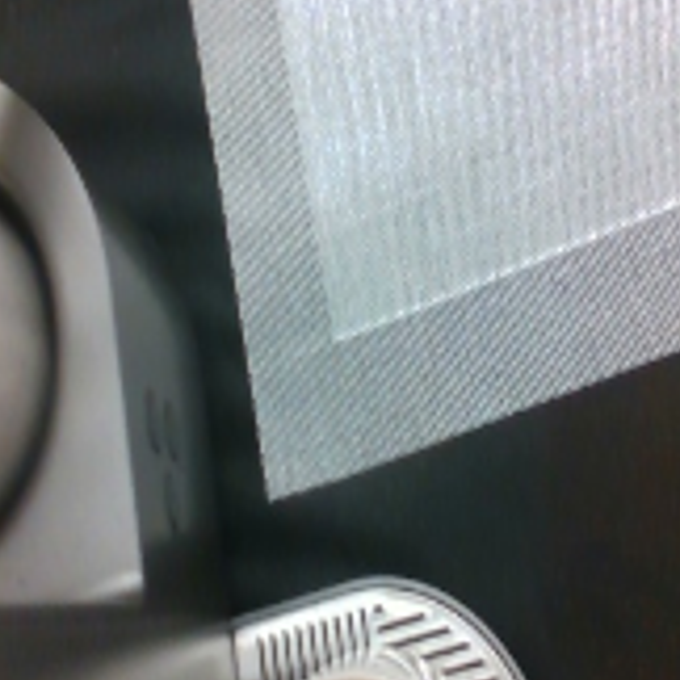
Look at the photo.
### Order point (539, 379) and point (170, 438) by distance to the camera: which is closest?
Point (170, 438).

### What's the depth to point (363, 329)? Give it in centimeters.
47.6 cm, roughly.

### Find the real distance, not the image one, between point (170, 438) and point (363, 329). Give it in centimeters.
About 11.3 cm.

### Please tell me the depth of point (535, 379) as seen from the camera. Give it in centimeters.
Depth: 46.3 cm.

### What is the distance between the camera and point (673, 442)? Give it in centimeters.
I'd estimate 45.1 cm.

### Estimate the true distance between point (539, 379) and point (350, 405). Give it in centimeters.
I get 8.6 cm.

